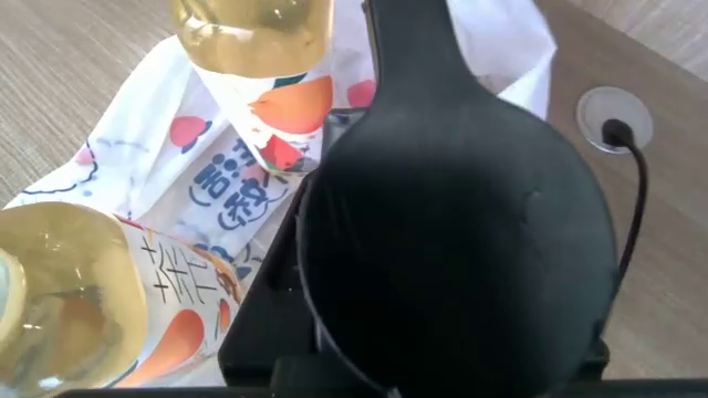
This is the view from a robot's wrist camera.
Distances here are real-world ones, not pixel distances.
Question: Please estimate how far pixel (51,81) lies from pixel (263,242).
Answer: 24.1 cm

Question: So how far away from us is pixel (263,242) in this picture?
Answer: Looks like 25.1 cm.

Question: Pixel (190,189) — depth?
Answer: Maybe 25.7 cm.

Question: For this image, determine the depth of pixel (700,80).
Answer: About 29.0 cm.

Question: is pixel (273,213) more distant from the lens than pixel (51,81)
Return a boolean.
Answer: false

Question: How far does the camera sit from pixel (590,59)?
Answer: Somewhere near 29.9 cm.

